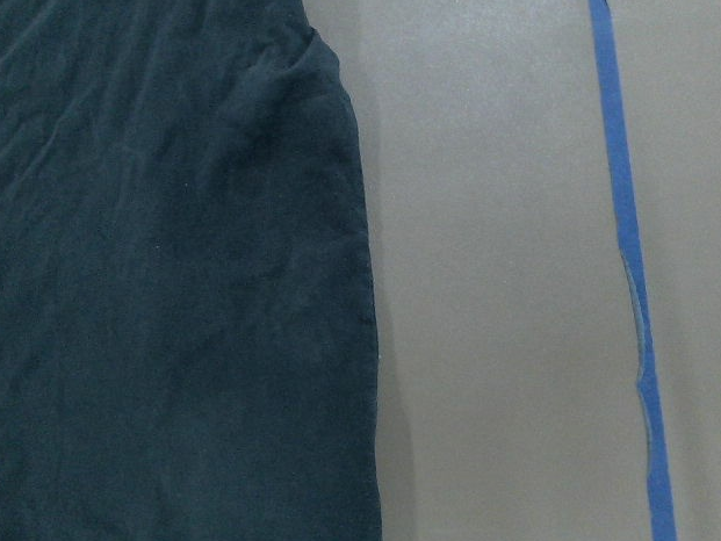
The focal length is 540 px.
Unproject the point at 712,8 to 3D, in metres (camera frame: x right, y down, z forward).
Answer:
(0.172, -0.128, 0.259)

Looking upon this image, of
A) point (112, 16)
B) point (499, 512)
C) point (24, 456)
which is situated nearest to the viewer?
point (499, 512)

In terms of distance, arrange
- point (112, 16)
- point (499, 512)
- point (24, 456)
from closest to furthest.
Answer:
point (499, 512) → point (24, 456) → point (112, 16)

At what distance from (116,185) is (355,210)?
0.128 m

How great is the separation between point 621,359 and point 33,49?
35.2 cm

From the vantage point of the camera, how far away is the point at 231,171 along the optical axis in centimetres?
27.8

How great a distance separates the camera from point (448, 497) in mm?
247

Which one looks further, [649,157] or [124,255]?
[124,255]

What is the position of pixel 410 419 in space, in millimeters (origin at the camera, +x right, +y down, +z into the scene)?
(24, 71, 255)

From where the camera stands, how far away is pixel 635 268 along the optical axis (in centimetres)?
24.8

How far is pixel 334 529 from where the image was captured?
244 mm

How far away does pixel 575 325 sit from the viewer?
0.249 metres

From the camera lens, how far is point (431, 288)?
0.261m

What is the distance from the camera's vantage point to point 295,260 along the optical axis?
267mm

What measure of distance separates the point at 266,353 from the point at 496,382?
110 mm

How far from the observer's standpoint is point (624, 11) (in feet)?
0.870

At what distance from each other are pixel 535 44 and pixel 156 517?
0.296 metres

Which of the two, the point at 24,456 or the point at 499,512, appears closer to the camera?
the point at 499,512

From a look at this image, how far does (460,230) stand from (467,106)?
64 mm

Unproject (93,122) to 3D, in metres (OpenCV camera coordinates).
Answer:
(-0.145, -0.080, 0.290)

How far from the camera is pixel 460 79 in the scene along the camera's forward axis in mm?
273

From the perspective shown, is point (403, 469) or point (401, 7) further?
point (401, 7)

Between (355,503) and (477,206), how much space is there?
0.151 meters
